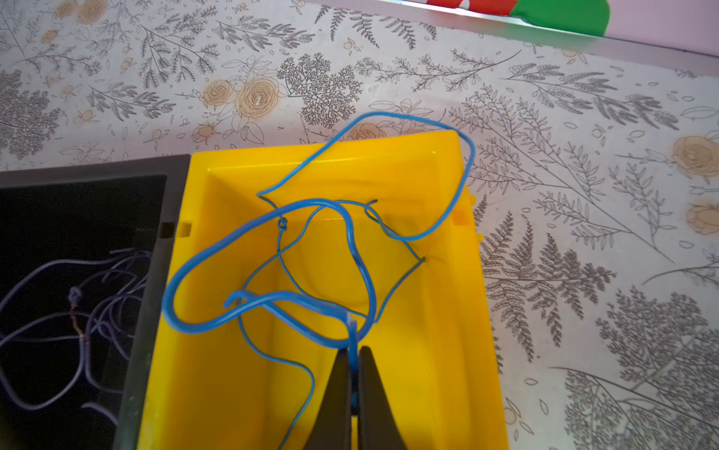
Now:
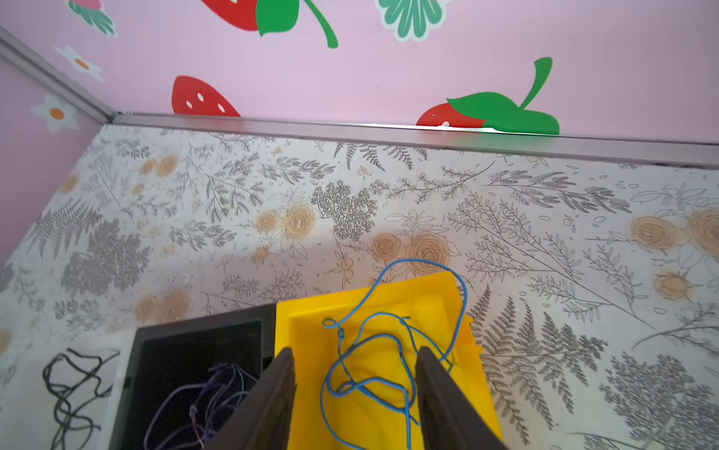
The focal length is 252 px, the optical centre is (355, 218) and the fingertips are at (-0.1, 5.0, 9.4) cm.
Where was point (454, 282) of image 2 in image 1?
[457, 147]
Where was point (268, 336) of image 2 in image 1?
[173, 197]
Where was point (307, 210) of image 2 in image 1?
[270, 85]
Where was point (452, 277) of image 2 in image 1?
[456, 140]
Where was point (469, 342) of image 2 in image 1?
[465, 222]
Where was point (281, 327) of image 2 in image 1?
[193, 187]
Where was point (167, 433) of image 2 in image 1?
[29, 320]
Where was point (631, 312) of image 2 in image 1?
[651, 244]
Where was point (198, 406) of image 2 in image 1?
[84, 290]
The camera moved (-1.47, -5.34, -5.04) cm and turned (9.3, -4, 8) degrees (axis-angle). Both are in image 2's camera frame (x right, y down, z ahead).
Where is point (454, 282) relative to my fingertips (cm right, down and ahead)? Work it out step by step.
Match in image 1: (457, 147)
Lens distortion: small
Corrected for the turn = (457, 147) rotated by (-9.3, 4, -8) degrees = (466, 174)
Shift in y = 174 - 282 = -108 px
Pixels from centre = 174 - 218 = -44 px
Depth = (focal length * move down - pixels from centre * move ahead) / shift = (252 * (-5.34) - (-44) * (-5.04)) / (-108) = (-1345.68 - 221.76) / (-108) = -1567.44 / (-108) = 14.5 cm
Right of the camera ~ 5.7 cm
Down from the camera ~ 3.4 cm
Offset = (right, down, depth) - fingertips = (5.7, 3.4, 14.5) - (-0.1, 5.0, 9.4) = (5.8, -1.6, 5.1) cm
Between the fingers? no
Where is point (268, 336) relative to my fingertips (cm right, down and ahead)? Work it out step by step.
Match in image 1: (173, 197)
Lens distortion: small, but non-square pixels can throw off triangulation
Estimated depth ~ 16.9 cm
Right of the camera ~ -5.8 cm
Down from the camera ~ 7.4 cm
Offset = (right, down, depth) - fingertips = (-5.8, 7.4, 16.9) - (-0.1, 5.0, 9.4) = (-5.7, 2.4, 7.5) cm
Between the fingers? no
